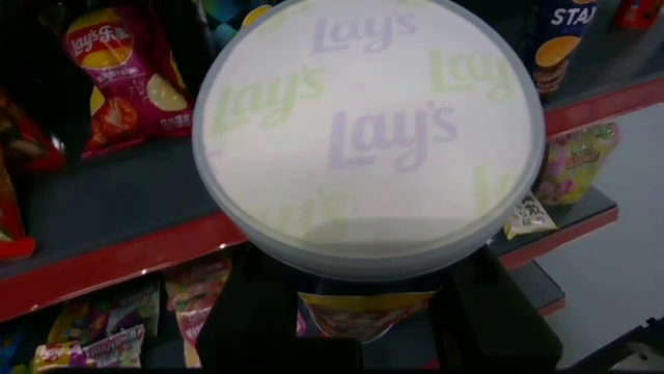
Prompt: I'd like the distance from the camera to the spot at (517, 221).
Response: 820 mm

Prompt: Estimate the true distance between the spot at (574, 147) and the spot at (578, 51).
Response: 300 mm

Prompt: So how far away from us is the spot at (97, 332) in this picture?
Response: 680 mm

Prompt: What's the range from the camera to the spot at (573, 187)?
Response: 852 mm

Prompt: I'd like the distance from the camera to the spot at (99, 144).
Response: 437 mm

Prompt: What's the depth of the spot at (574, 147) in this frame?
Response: 798 mm

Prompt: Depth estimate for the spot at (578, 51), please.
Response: 574 mm

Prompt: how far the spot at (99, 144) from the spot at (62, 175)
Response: 55 mm

